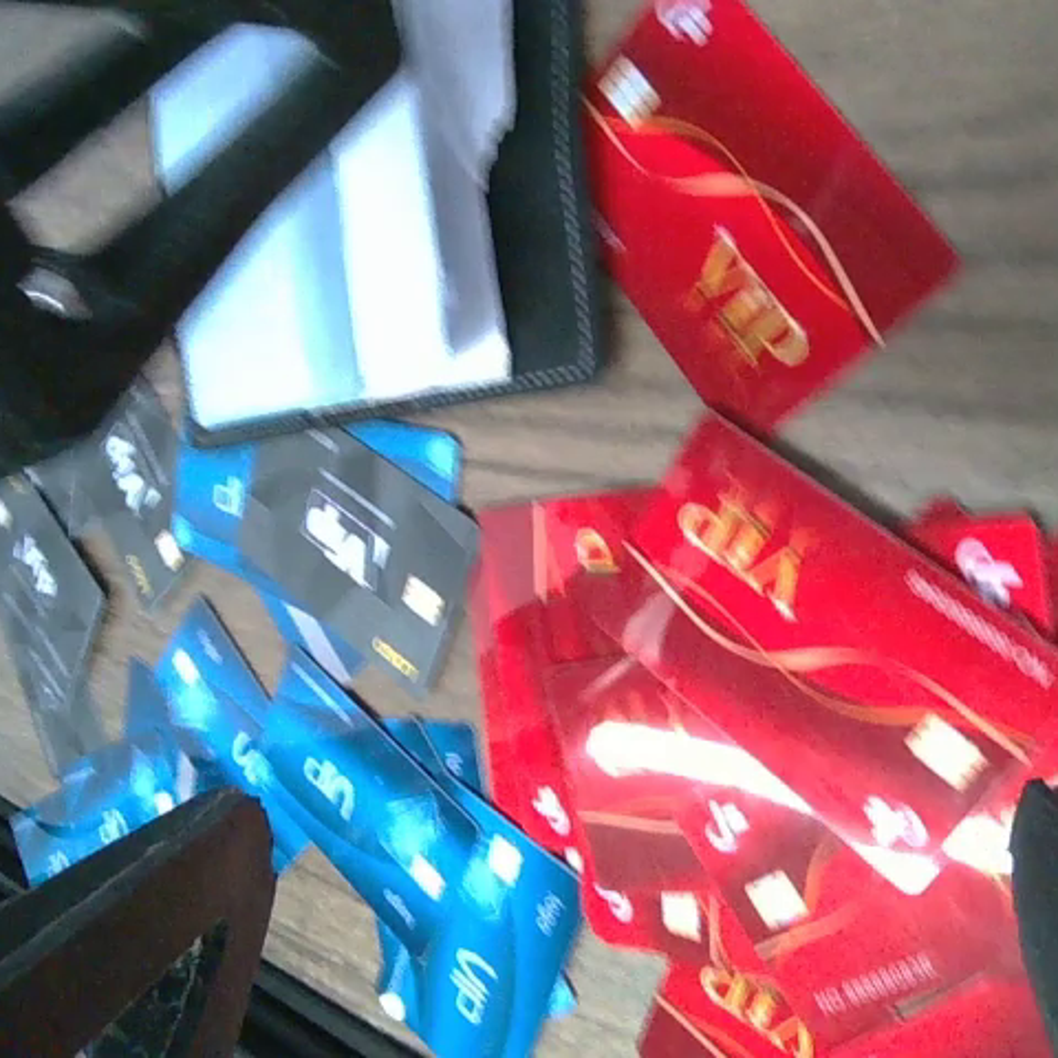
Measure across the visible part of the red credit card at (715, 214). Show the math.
Actual size ~ 5.3 cm
Edge pixels: (626, 290), (837, 112)
Apparent size = sqrt((837 - 626)**2 + (290 - 112)**2) = 276 px
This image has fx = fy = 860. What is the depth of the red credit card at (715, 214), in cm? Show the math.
Distance = focal length * actual size / apparent size = 860 * 5.3 / 276 = 16.5 cm
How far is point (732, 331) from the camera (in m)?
0.172
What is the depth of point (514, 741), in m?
0.216
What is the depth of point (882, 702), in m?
0.160
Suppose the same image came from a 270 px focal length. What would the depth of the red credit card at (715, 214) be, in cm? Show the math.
Distance = focal length * actual size / apparent size = 270 * 5.3 / 276 = 5.2 cm
